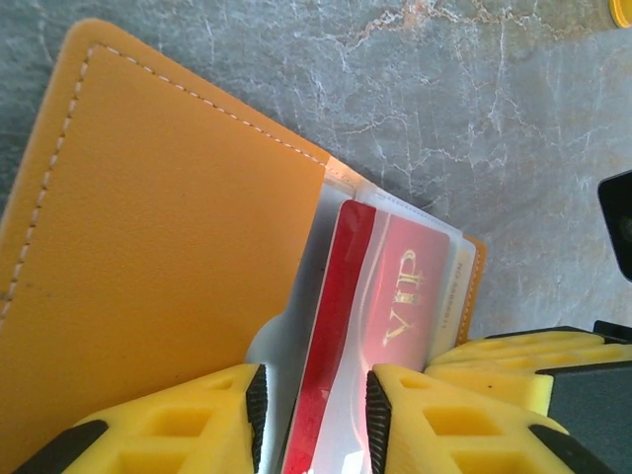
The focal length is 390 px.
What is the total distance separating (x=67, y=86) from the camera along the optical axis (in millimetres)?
62

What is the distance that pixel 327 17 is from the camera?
0.335 ft

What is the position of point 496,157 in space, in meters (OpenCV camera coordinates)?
(0.083, -0.036, 0.173)

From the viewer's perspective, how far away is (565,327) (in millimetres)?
152

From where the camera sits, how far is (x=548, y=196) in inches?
8.75

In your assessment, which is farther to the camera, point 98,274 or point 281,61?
point 281,61

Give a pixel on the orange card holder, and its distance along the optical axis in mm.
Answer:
[149,227], 71 mm

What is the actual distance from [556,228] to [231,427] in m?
0.240

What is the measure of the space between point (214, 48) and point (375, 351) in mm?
88

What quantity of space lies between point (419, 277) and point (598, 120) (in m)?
0.239

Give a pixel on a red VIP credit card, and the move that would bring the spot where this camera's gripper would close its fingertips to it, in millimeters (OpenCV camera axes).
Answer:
(400, 297), offset (26, -17, 23)

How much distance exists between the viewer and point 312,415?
0.099 meters

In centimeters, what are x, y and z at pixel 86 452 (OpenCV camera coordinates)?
(-3.3, 3.2, 5.7)

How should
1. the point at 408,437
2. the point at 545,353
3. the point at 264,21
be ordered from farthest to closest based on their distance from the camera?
the point at 545,353, the point at 264,21, the point at 408,437

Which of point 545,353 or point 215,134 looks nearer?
point 215,134

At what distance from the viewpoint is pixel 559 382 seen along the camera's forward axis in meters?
0.103

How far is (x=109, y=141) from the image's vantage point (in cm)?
6.6

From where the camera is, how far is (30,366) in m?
0.063

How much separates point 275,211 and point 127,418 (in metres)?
0.049
